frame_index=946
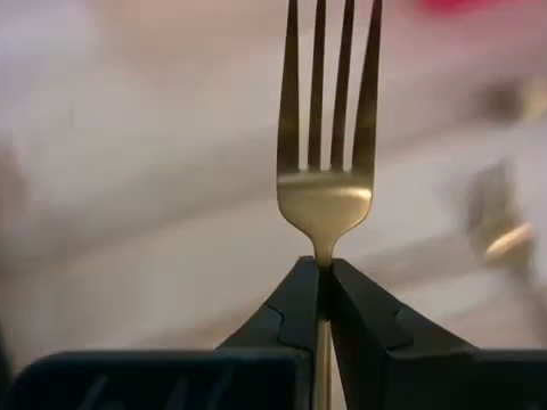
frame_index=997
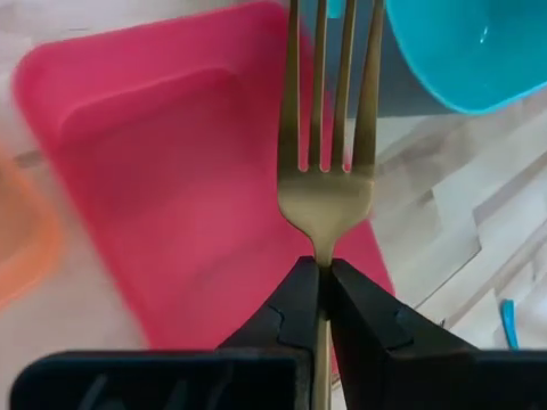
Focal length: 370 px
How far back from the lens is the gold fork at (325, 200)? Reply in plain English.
The estimated depth of the gold fork at (325, 200) from the camera is 0.101 m.
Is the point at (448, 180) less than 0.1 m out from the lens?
nope
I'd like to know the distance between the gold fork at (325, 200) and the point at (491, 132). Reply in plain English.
As the crow flies, the gold fork at (325, 200) to the point at (491, 132) is 0.337 m.
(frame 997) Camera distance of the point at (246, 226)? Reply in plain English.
The point at (246, 226) lies at roughly 0.238 m from the camera.
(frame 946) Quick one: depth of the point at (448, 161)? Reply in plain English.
The depth of the point at (448, 161) is 0.210 m.
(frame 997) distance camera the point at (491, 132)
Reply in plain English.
Seen from the camera, the point at (491, 132) lies at a depth of 0.359 m.
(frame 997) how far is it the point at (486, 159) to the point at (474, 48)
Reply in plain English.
The straight-line distance between the point at (486, 159) and the point at (474, 48) is 0.106 m.
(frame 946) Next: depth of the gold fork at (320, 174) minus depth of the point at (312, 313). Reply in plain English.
The camera's distance to the gold fork at (320, 174) is greater than its distance to the point at (312, 313) by 0.032 m.
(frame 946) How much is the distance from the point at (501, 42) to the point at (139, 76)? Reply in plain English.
The Euclidean distance from the point at (501, 42) to the point at (139, 76) measures 0.216 m.
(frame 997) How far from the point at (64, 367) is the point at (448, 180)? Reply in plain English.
Measured in 3D, the distance from the point at (448, 180) to the point at (64, 367) is 0.347 m.
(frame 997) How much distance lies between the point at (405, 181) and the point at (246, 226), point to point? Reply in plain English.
The vector from the point at (405, 181) to the point at (246, 226) has a length of 0.147 m.
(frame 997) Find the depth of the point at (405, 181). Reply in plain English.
The point at (405, 181) is at a depth of 0.304 m.
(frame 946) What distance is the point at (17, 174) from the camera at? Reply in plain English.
From the lens, the point at (17, 174) is about 0.206 m away.
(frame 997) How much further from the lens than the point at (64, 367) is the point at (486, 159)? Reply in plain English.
Taking the point at (64, 367) as the reference, the point at (486, 159) is farther away by 0.321 m.
